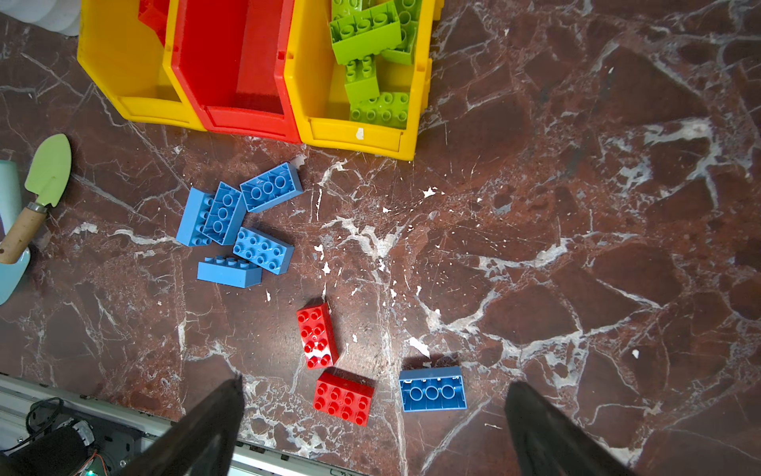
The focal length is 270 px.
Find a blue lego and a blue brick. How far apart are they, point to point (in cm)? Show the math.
Blue lego: pixel (432, 387), depth ≈ 28.1 cm
Blue brick: pixel (260, 248), depth ≈ 31.2 cm
Gap in the image plane ≈ 23.5 cm
Depth gap = 31.2 - 28.1 = 3.1 cm
Total distance = √(gap in the image plane² + depth gap²) = √(23.5² + 3.1²) = 23.7 cm
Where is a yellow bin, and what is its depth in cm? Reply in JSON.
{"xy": [120, 55], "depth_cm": 31.0}
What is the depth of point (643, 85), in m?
0.247
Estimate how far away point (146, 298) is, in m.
0.372
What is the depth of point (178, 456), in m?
0.064
